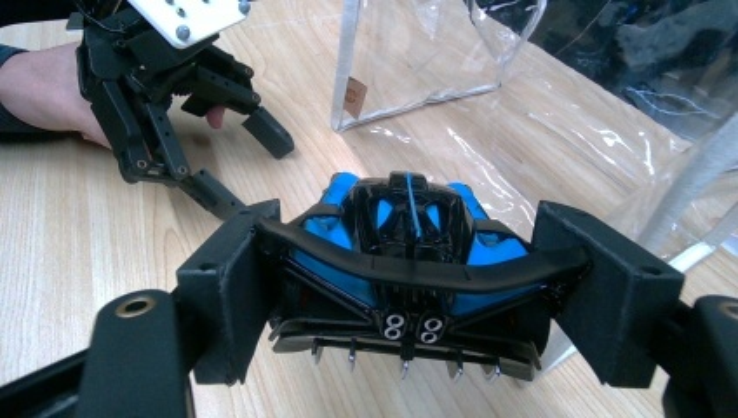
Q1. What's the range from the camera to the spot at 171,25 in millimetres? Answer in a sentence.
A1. The camera's distance to the spot at 171,25 comes out to 185mm.

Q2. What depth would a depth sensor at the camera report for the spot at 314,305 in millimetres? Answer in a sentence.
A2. The picture puts the spot at 314,305 at a depth of 88mm.

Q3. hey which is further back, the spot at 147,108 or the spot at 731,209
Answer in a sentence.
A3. Between the spot at 147,108 and the spot at 731,209, the more distant from the lens is the spot at 731,209.

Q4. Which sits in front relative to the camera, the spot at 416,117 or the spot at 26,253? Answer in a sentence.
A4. Measured from the camera, the closer of the spot at 416,117 and the spot at 26,253 is the spot at 26,253.

